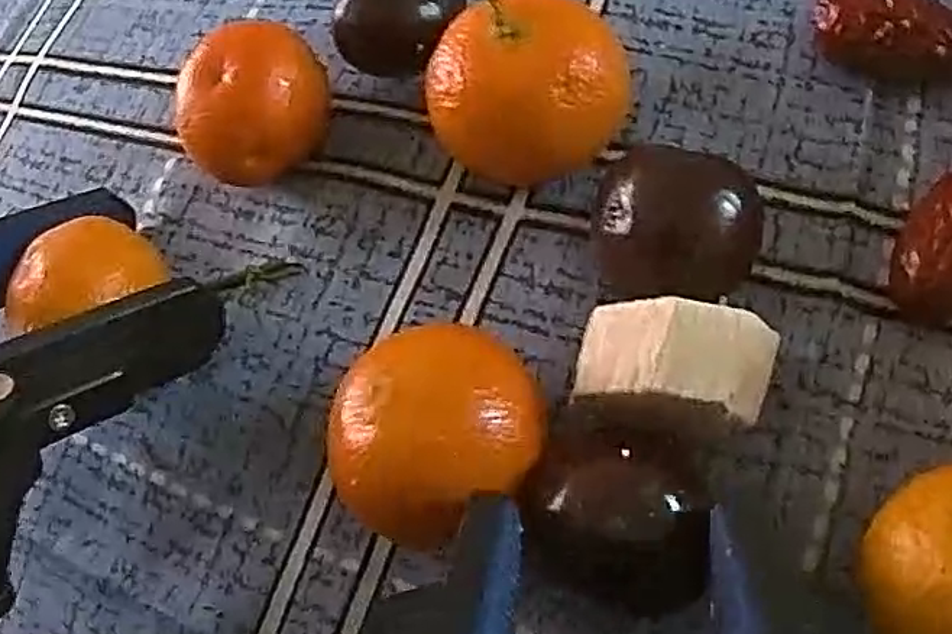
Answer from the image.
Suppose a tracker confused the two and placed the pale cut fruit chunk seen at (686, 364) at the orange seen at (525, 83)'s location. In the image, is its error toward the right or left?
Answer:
left
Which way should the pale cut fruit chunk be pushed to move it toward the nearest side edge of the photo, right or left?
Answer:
right
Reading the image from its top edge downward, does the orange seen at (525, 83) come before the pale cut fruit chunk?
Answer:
yes
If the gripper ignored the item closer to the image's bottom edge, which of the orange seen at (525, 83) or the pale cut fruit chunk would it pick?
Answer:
the orange
